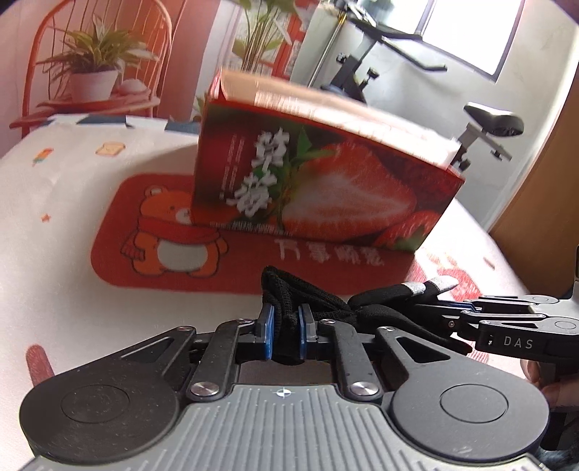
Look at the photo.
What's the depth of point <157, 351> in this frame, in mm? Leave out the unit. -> 80
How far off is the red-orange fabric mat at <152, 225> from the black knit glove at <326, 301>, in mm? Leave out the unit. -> 185
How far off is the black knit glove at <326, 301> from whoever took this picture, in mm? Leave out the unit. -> 161
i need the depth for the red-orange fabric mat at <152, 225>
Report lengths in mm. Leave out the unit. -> 245
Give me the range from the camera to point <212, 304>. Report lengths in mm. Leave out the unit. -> 204
